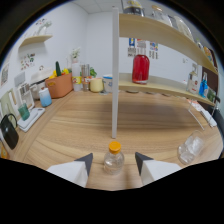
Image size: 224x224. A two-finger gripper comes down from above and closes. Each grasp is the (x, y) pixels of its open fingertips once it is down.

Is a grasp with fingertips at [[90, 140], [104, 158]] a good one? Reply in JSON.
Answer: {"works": false, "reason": "finger_hits_object"}

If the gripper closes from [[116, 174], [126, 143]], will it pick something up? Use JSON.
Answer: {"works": true}

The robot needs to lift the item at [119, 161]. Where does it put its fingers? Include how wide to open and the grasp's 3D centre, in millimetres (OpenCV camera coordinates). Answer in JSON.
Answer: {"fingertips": [[99, 154], [130, 156]], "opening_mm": 53, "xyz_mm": [5, 74, 138]}

